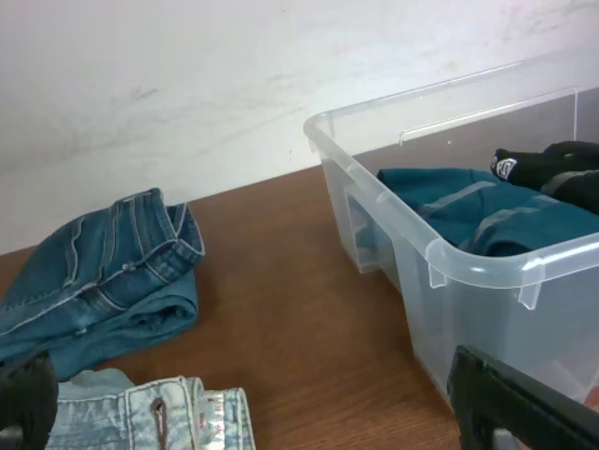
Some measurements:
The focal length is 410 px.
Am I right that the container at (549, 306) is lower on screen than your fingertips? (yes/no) No
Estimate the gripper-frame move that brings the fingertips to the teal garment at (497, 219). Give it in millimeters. 166 mm right, 45 mm down and 180 mm forward
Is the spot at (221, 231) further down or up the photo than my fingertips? Up
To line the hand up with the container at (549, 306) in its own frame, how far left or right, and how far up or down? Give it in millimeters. 135 mm right and 41 mm down
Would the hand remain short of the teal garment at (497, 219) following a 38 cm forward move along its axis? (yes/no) No
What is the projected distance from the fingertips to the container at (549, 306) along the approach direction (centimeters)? 7.8 cm
